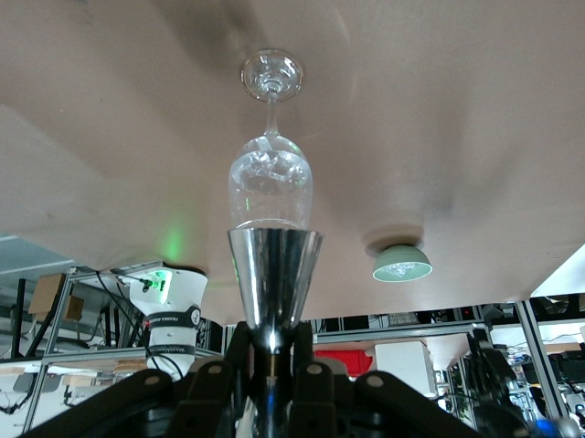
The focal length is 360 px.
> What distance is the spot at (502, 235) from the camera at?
About 0.788 meters.
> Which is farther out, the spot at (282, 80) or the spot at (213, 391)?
The spot at (282, 80).
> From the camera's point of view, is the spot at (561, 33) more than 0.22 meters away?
Yes.
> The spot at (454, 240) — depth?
About 0.801 meters.
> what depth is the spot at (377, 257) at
About 0.881 meters.
